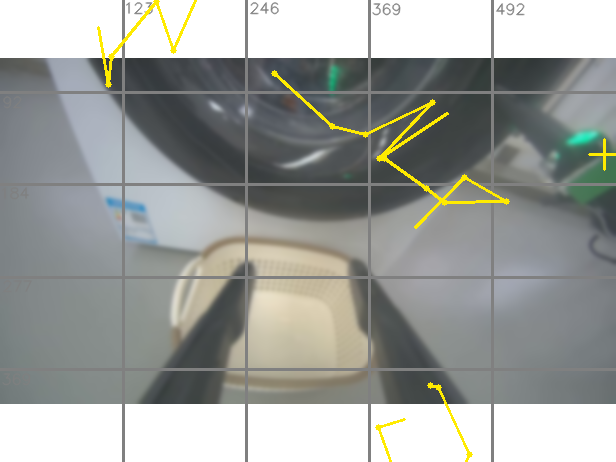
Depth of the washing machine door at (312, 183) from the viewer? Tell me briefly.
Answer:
320 mm or so.
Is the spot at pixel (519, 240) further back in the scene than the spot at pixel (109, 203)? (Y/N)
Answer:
Y
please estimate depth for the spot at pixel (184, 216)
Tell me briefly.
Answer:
Somewhere near 413 mm.
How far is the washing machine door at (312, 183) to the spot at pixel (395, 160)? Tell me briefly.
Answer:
Looks like 111 mm.
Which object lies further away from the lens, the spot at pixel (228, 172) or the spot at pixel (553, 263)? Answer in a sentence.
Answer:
The spot at pixel (553, 263) is the more distant one.
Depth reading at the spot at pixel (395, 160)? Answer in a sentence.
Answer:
Its depth is about 297 mm.
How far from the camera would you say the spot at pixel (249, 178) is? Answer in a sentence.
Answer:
It's 318 mm away.
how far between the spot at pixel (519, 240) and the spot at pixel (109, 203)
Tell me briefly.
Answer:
Looks like 1384 mm.
